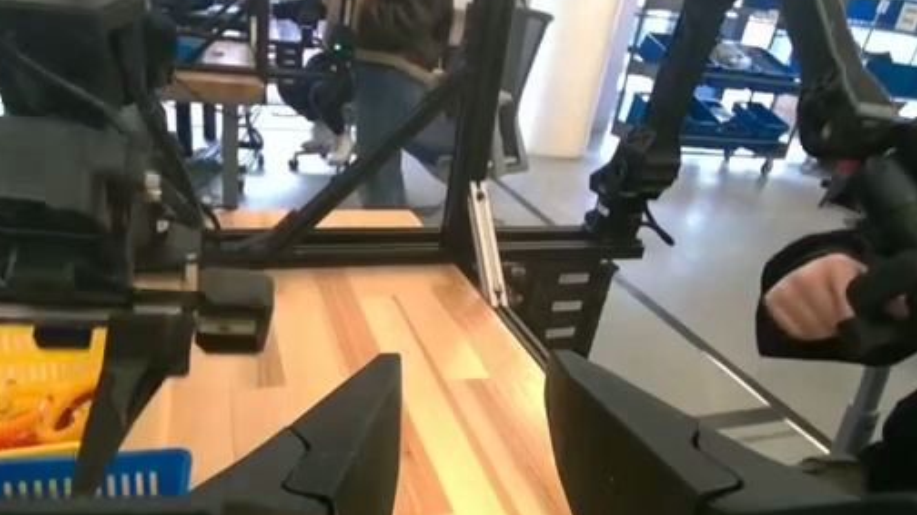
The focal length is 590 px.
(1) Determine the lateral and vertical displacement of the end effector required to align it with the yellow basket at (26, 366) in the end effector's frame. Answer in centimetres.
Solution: left: 30.3 cm; down: 15.2 cm
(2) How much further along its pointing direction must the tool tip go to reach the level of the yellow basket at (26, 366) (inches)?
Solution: 11.0 in
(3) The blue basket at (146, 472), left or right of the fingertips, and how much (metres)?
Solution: left: 0.165 m
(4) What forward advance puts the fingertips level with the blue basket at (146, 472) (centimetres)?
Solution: 16.8 cm
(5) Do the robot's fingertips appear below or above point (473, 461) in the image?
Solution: above
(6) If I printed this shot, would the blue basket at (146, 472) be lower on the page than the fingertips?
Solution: yes
